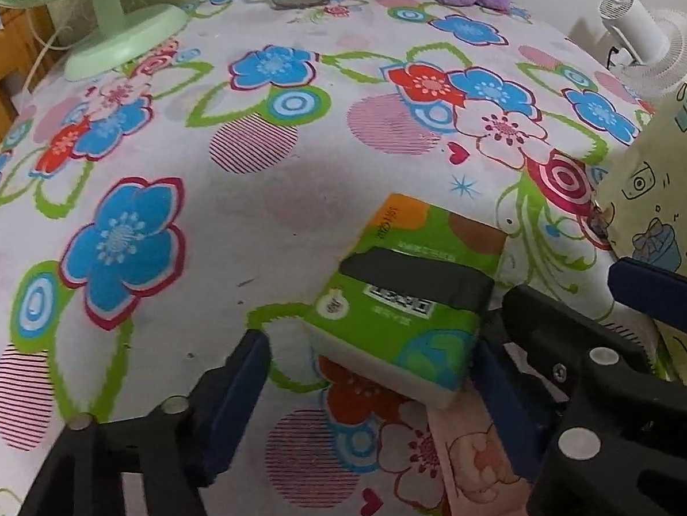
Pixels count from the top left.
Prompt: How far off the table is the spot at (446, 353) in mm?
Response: 32 mm.

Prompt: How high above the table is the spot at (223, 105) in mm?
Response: 0 mm.

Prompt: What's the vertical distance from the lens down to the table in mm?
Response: 132 mm.

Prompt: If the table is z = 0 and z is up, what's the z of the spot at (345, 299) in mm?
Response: 27 mm.

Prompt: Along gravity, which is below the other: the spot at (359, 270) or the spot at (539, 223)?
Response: The spot at (539, 223).

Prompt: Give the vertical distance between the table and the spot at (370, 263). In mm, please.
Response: 26 mm.

